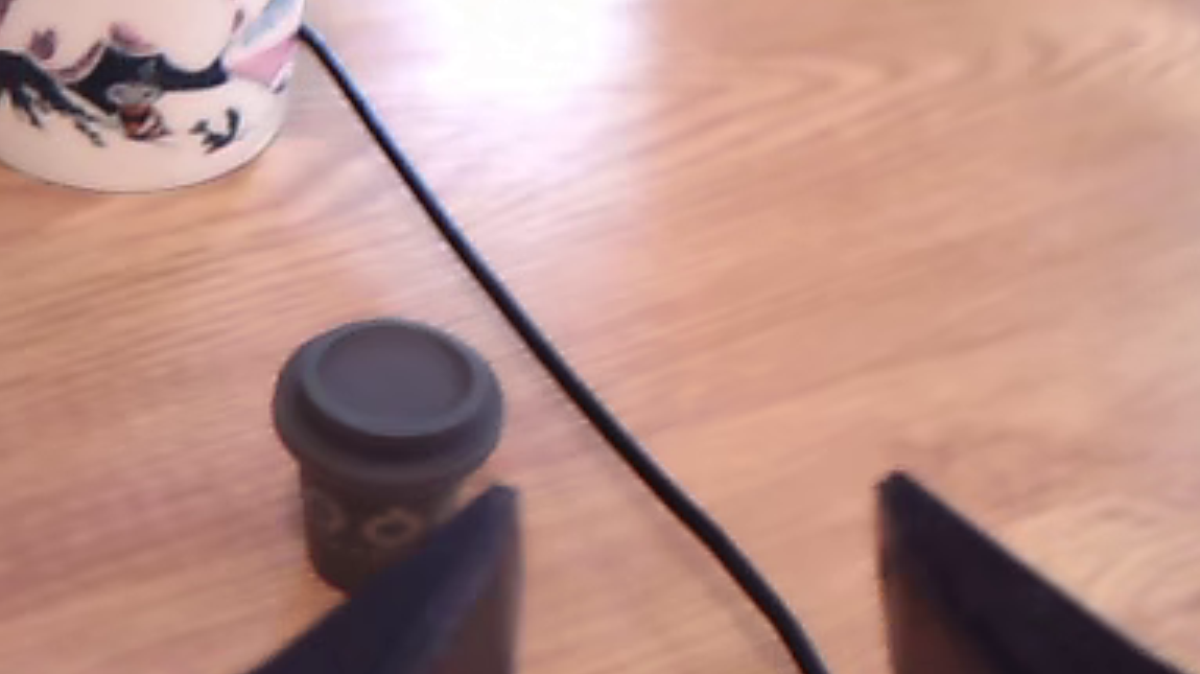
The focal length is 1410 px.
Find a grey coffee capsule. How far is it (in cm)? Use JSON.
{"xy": [383, 443], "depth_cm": 20.7}
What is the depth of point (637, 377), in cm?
28.9
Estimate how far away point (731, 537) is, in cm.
25.9
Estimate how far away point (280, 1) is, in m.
0.30
